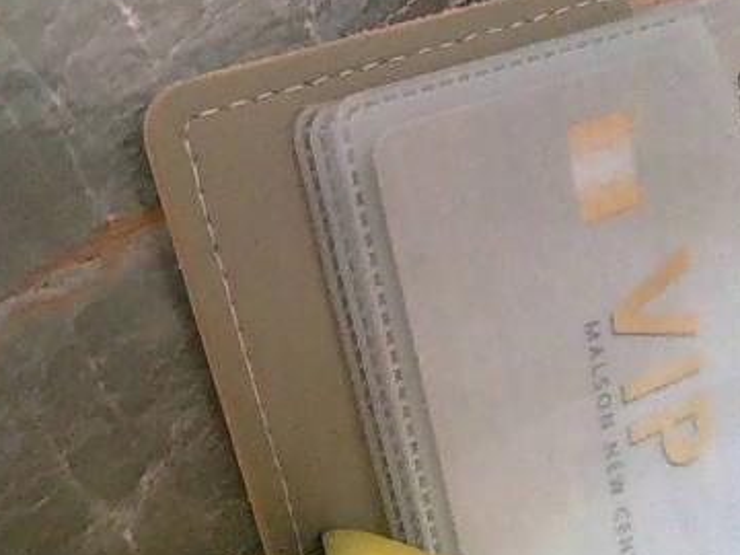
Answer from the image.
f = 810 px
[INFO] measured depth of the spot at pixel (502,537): 9.2 centimeters
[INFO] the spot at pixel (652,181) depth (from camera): 9.4 centimeters
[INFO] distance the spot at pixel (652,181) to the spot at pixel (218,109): 4.9 centimeters
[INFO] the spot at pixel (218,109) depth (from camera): 8.0 centimeters
